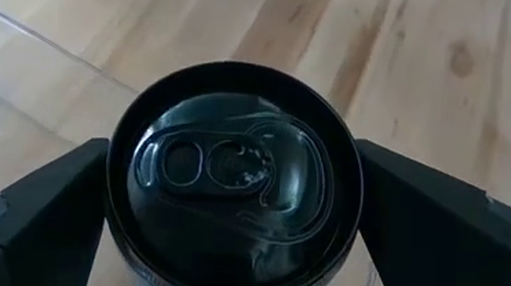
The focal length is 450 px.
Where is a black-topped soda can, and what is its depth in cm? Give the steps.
Position in the image: (236, 176)
Edge pixels: (108, 196), (360, 190)
Span in the image = sqrt((360 - 108)**2 + (196 - 190)**2) = 252 px
Physical span ~ 5.2 cm
Distance = focal length * physical span / span in the image = 450 * 5.2 / 252 = 9.3 cm
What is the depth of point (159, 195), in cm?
9.0
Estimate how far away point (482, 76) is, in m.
0.320
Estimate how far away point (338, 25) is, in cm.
33.0
